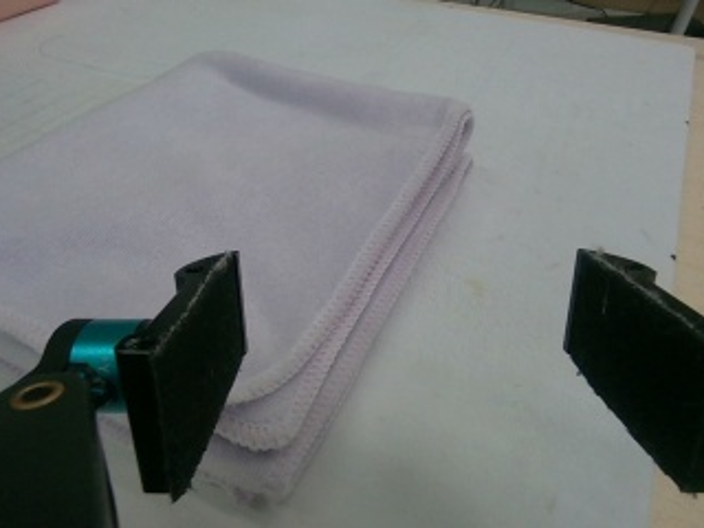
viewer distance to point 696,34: 69.1in
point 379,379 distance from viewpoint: 6.6in
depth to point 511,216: 8.9in
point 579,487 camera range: 5.5in
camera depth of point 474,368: 6.7in
